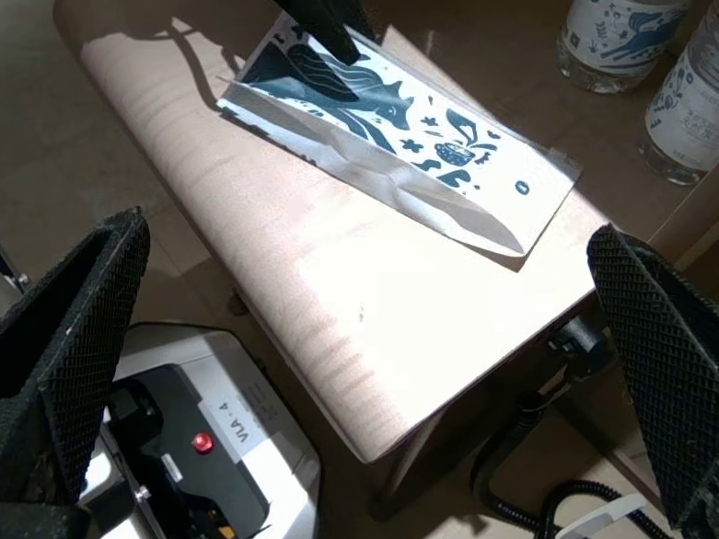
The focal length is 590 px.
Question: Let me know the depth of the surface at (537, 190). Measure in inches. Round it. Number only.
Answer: 16

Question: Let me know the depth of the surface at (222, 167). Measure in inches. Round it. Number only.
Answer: 16

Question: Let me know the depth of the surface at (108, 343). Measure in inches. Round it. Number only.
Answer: 4

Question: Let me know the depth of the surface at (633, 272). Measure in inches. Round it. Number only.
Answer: 4

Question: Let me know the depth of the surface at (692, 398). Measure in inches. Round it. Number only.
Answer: 4

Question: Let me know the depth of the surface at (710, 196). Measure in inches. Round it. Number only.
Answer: 12

